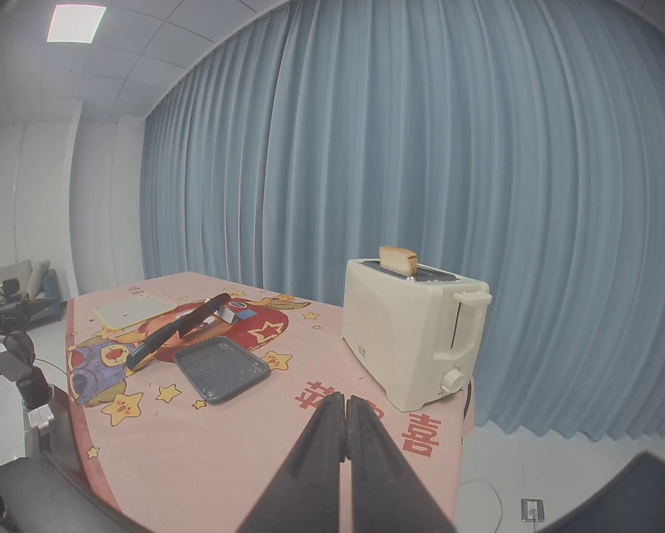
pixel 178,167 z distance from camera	193.1 cm.
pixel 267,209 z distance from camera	129.5 cm.
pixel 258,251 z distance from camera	139.2 cm.
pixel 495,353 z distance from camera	81.1 cm.
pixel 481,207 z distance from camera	78.1 cm.
